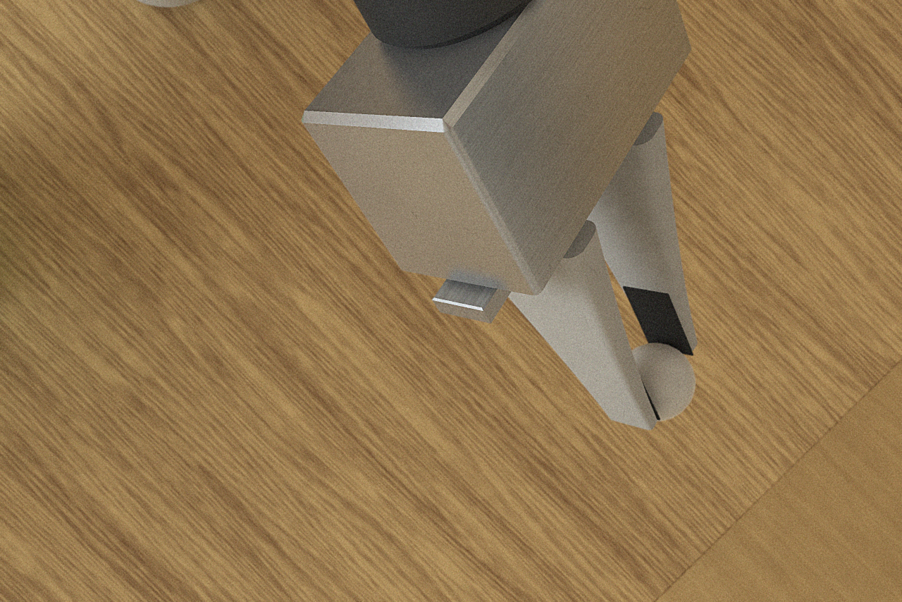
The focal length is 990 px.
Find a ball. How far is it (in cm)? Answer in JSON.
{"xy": [665, 378], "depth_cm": 32.5}
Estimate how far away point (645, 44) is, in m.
0.254
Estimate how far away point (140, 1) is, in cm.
65.5
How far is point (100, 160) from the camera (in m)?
0.664
